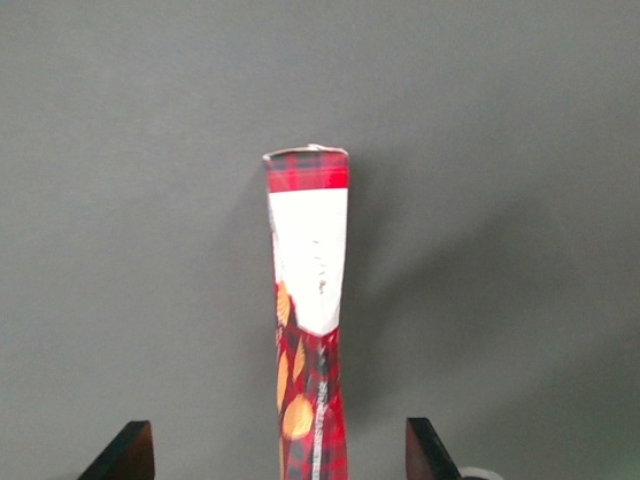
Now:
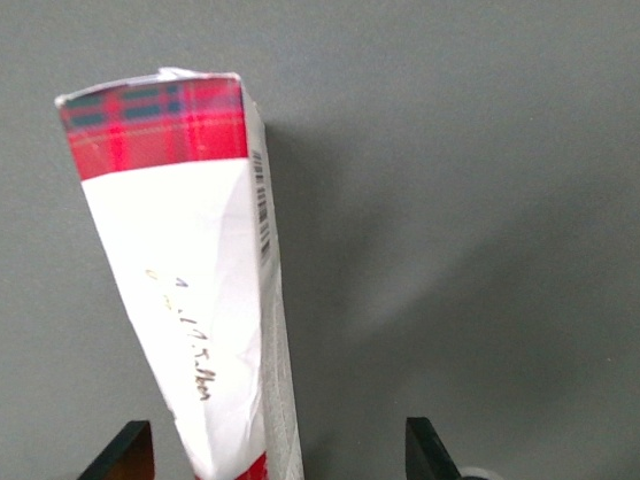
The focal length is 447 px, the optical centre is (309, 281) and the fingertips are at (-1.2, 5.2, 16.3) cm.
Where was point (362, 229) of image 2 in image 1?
[379, 219]
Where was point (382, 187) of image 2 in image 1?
[393, 194]
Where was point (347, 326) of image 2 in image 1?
[369, 283]
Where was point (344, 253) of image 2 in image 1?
[367, 234]
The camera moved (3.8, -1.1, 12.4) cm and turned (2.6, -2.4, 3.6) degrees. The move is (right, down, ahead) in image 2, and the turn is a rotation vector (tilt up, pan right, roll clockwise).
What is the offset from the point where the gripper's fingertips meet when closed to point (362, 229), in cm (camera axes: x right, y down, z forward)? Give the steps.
Same point in image 1: (379, 219)
Lens distortion: small
Without the rotation = (379, 219) rotated by (-2.6, 2.4, -3.6) degrees = (394, 234)
Shift in x = 394 − 362 = 32 px
Pixels from centre = 394 − 309 = 85 px
Depth = (focal length × move right − pixels from centre × move ahead) / shift = (447 × 3.8 − 85 × 12.4) / 32 = (1698.6 − 1054) / 32 = 644.6 / 32 = 20.1 cm
Right of the camera = (x − centre x) × depth / focal length = (362 − 309) × 20.1 / 447 = 2.4 cm
Down from the camera = (y − centre y) × depth / focal length = (229 − 281) × 20.1 / 447 = -2.3 cm
Offset = (right, down, depth) − fingertips = (2.4, -2.3, 20.1) − (-1.2, 5.2, 16.3) = (3.6, -7.5, 3.8) cm
Between the fingers? no
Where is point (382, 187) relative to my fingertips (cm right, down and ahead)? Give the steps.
Same point in image 1: (393, 194)
Lens distortion: small
Without the rotation = (393, 194) rotated by (-2.6, 2.4, -3.6) degrees = (407, 209)
Shift in x = 407 − 382 = 25 px
Pixels from centre = 407 − 309 = 98 px
Depth = (focal length × move right − pixels from centre × move ahead) / shift = (447 × 3.8 − 98 × 12.4) / 25 = (1698.6 − 1215.2) / 25 = 483.4 / 25 = 19.3 cm
Right of the camera = (x − centre x) × depth / focal length = (382 − 309) × 19.3 / 447 = 3.2 cm
Down from the camera = (y − centre y) × depth / focal length = (187 − 281) × 19.3 / 447 = -4.1 cm
Offset = (right, down, depth) − fingertips = (3.2, -4.1, 19.3) − (-1.2, 5.2, 16.3) = (4.4, -9.3, 3.0) cm
Between the fingers? no
